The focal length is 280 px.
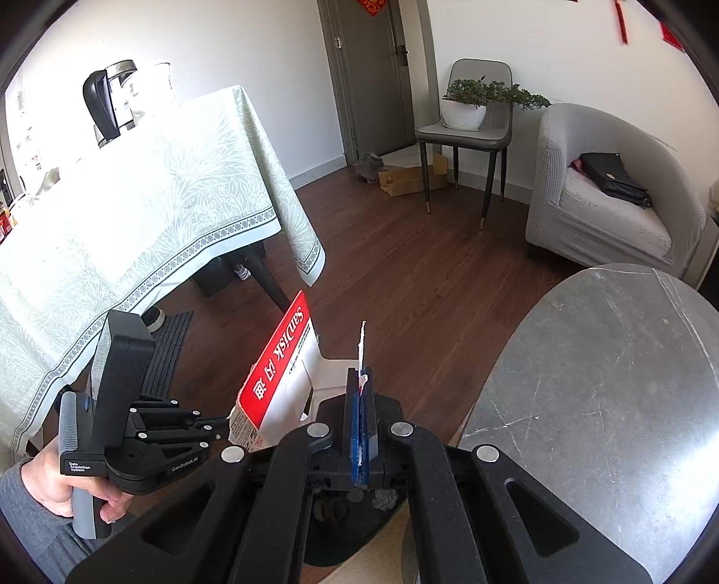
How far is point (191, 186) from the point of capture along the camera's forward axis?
1.159ft

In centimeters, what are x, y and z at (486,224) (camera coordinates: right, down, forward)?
(61.9, -38.1, 119.7)

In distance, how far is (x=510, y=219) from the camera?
1.217 m

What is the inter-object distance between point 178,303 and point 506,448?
1.372m

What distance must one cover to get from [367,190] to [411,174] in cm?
29.7

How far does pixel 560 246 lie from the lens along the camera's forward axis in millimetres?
791

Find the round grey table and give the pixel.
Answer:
[607, 404]

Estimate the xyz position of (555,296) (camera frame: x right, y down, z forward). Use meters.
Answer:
(0.154, -0.005, 0.177)

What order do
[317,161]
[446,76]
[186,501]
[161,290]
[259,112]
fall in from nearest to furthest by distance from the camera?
[186,501] < [161,290] < [446,76] < [259,112] < [317,161]

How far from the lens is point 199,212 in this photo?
38.8 centimetres

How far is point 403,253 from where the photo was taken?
1113 millimetres

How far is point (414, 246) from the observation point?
1134mm

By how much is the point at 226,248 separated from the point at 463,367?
646 millimetres

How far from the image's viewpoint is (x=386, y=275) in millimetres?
1025

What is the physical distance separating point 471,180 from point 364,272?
101.8cm

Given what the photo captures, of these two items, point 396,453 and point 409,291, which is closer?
point 396,453

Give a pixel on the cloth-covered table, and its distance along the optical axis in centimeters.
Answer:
[135, 216], 30.3 centimeters

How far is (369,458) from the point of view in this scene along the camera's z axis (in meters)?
0.073

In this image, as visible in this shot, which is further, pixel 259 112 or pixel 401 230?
pixel 259 112
